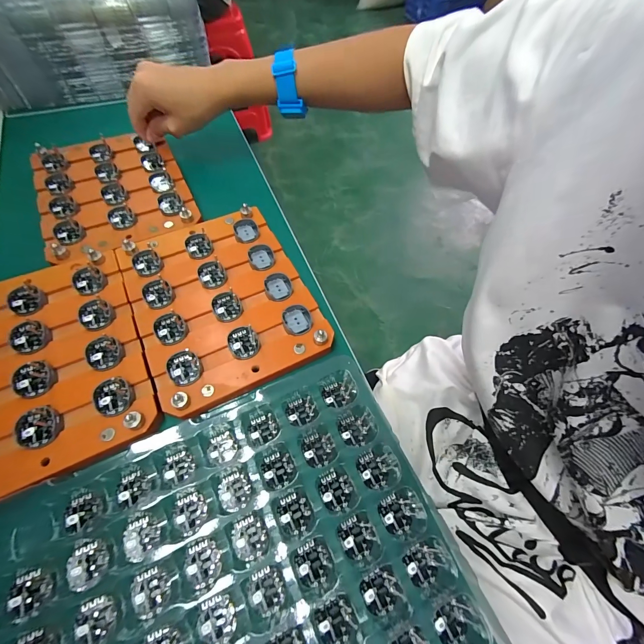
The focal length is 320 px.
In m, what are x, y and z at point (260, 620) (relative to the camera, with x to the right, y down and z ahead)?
(-0.037, 0.180, 0.194)

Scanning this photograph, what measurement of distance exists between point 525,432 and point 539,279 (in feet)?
0.472

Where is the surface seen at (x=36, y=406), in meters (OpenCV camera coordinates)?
(-0.212, 0.063, 0.238)

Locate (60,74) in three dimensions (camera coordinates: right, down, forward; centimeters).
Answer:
(-35.2, -33.3, 43.2)

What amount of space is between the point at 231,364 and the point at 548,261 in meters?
0.250

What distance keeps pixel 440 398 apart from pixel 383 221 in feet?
3.914

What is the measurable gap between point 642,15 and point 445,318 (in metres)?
1.050

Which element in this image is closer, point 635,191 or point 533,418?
point 635,191

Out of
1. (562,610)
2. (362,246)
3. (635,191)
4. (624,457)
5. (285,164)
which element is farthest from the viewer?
(285,164)

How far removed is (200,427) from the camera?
248 millimetres

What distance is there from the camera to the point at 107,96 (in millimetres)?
467

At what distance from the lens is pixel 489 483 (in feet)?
1.085

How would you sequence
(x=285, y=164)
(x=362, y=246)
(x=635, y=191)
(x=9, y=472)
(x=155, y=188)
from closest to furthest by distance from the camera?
1. (x=635, y=191)
2. (x=9, y=472)
3. (x=155, y=188)
4. (x=362, y=246)
5. (x=285, y=164)

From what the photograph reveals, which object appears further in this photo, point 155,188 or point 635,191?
point 155,188

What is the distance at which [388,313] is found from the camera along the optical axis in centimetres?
115.6

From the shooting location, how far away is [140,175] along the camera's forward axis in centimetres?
37.0

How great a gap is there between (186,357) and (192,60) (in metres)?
0.458

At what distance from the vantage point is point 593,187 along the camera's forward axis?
7.40 inches

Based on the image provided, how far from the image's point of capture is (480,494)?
0.334m

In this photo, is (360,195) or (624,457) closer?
(624,457)

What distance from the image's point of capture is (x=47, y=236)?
0.322m

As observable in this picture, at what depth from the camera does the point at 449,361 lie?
38.1cm

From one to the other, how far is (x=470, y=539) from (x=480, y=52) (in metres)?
0.427
